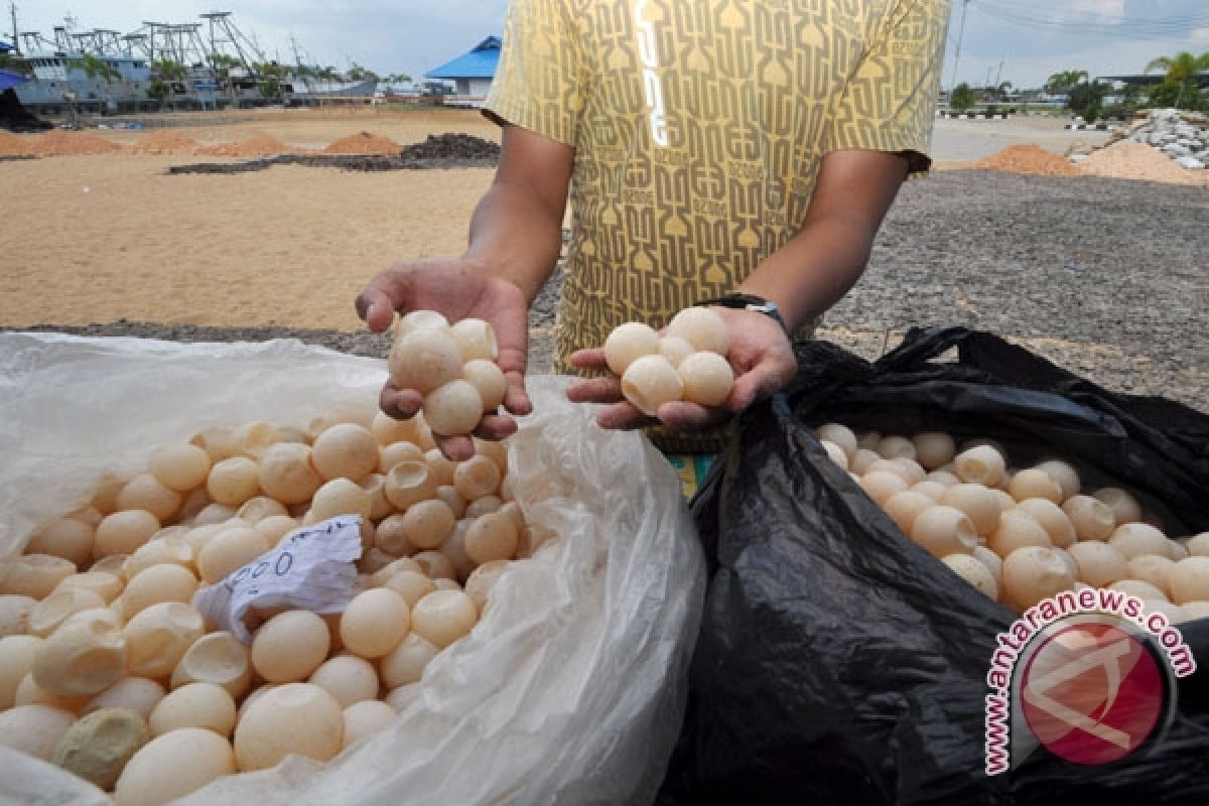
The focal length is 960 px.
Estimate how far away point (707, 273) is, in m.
0.955
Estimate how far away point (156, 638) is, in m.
0.680
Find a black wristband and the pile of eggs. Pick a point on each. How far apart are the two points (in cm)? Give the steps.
Black wristband: at (750, 306), depth ≈ 76.8 cm
Pile of eggs: at (672, 361), depth ≈ 72.2 cm
Difference in the image plane ≈ 8.0 cm
Depth difference = 76.8 - 72.2 = 4.6 cm
Total distance = sqrt(difference in the image plane^2 + depth difference^2) = sqrt(8.0^2 + 4.6^2) = 9.2 cm
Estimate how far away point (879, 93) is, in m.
0.899
